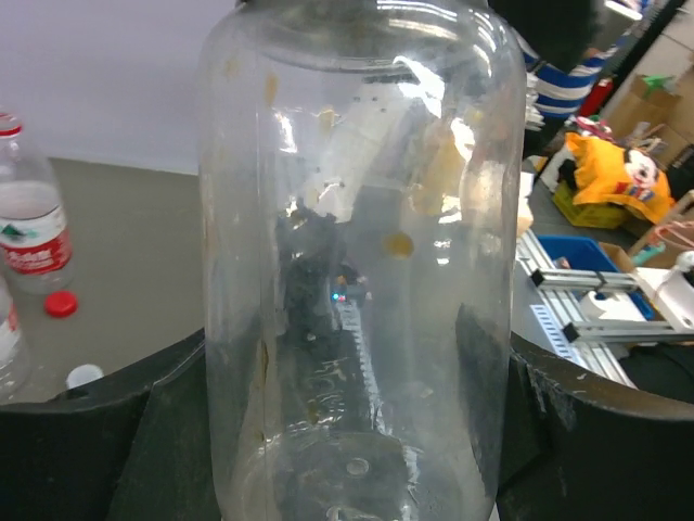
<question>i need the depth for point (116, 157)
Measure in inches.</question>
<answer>The depth is 28.7 in.</answer>
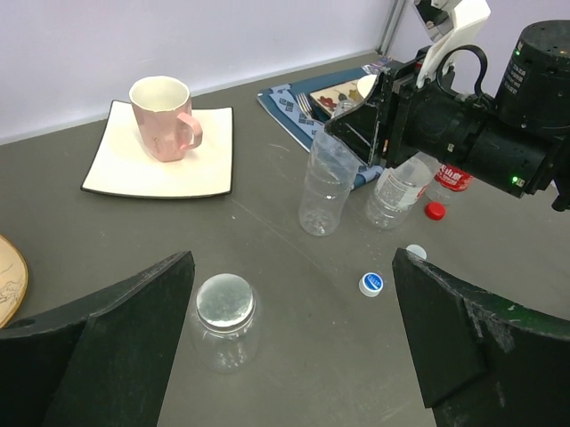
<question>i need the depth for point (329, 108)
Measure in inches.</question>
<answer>The depth is 27.5 in.</answer>
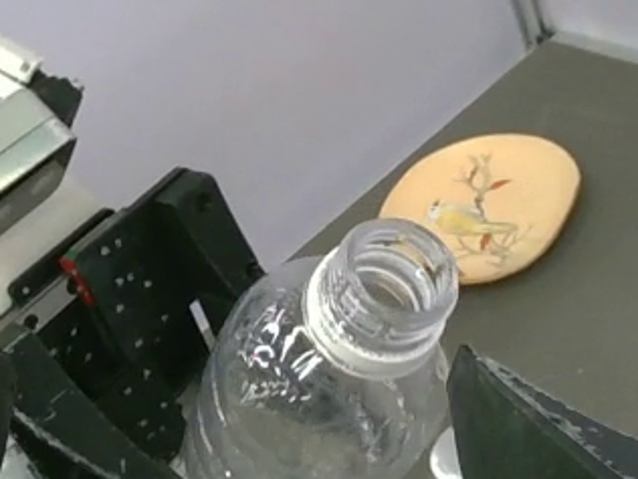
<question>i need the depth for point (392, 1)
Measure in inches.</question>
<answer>The depth is 35.4 in.</answer>
